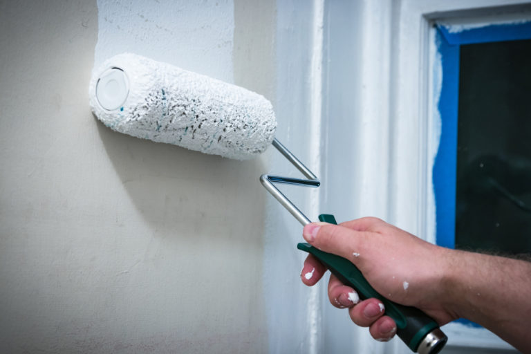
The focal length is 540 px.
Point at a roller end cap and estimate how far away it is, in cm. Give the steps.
Location: (112, 88)
Edge pixels: (108, 110), (115, 68)
Span in the image = √((115 − 108)² + (110 − 68)²) = 43 px
Physical span ≈ 4.4 cm
Depth = focal length × physical span / span in the image = 540 × 4.4 / 43 = 55.3 cm
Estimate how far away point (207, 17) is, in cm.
71.0
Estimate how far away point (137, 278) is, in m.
0.624
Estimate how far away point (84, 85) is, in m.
0.581
